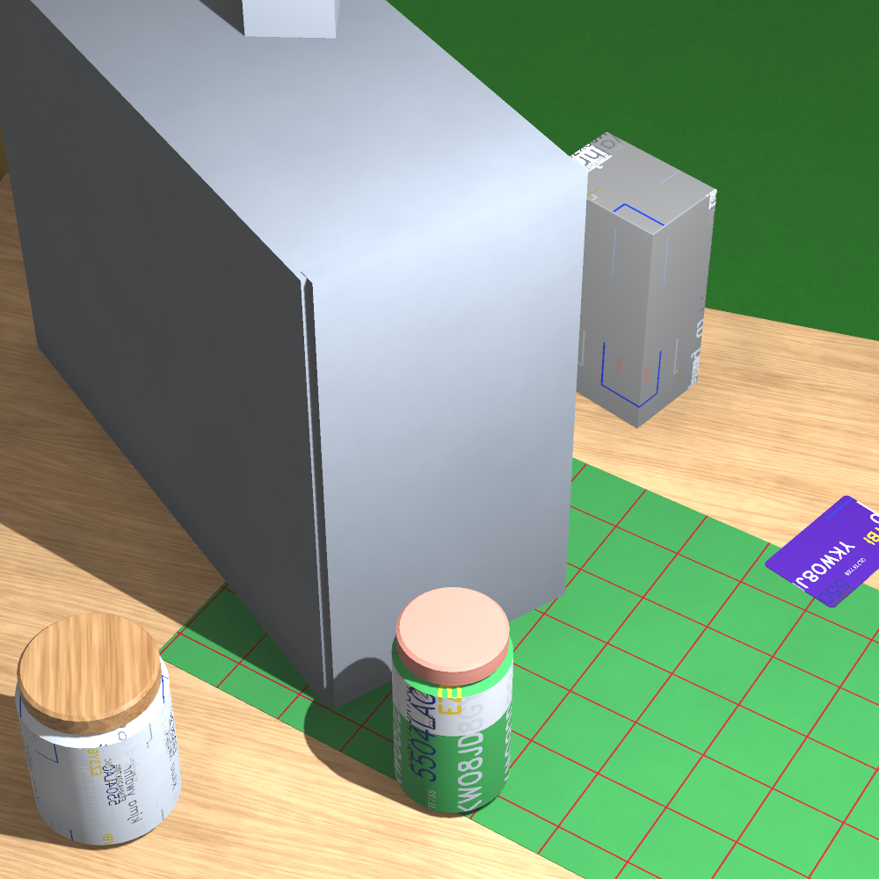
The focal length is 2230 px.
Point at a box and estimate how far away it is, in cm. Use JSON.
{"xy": [641, 279], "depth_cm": 140.0}
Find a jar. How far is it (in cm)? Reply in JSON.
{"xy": [452, 699], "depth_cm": 117.9}
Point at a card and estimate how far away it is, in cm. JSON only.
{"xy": [831, 552], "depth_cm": 139.9}
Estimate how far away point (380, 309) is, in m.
1.126
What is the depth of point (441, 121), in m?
1.186
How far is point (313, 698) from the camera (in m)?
1.315
